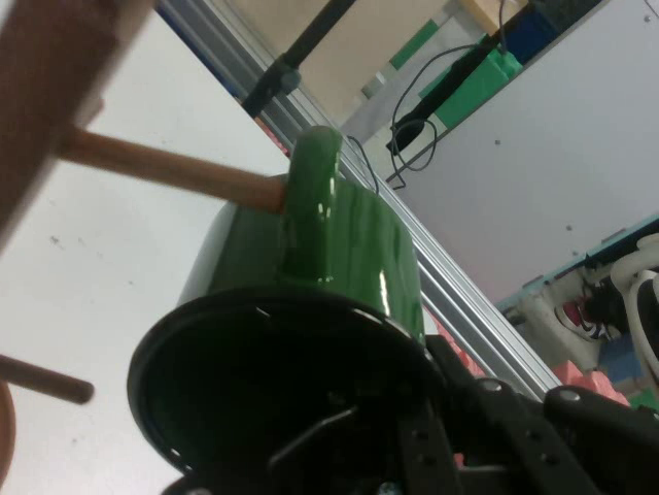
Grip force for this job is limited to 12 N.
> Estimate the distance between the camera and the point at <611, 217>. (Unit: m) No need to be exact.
1.02
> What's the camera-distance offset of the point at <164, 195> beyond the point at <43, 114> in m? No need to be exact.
0.41
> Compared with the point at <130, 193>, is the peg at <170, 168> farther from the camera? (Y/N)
N
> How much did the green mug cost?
The photo can't show what the mug cost.
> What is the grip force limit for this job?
12 N
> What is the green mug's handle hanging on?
A wooden peg
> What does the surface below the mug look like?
A white tabletop with small marks
